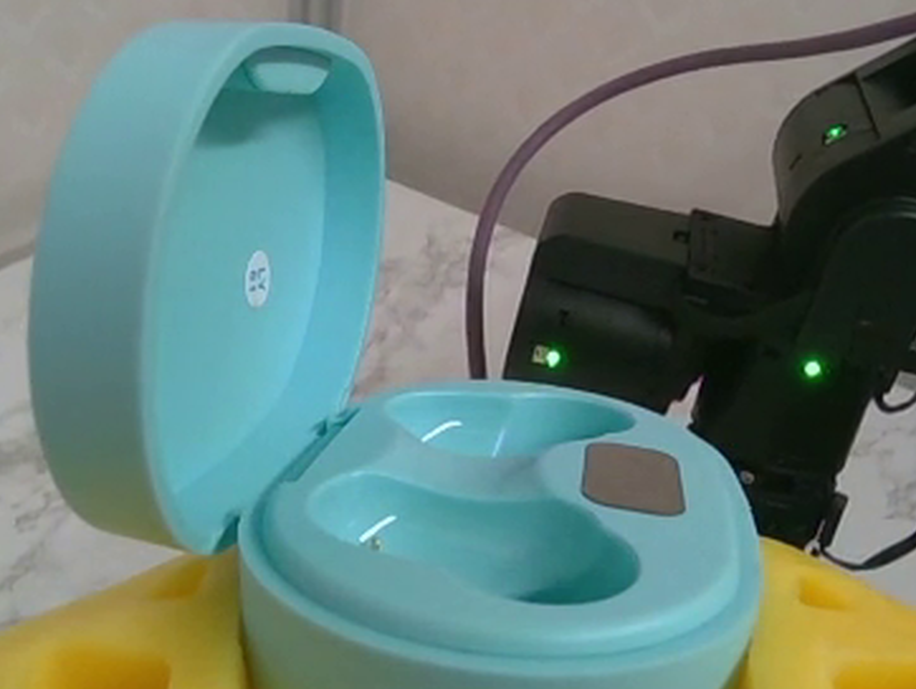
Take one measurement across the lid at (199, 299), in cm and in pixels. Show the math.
True size ≈ 4.4 cm
Opposite edges: (163, 540), (242, 25)
Size in the image = √((242 − 163)² + (540 − 25)²) = 521 px
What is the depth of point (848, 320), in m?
0.287
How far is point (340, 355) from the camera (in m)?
0.118
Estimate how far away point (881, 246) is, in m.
0.273
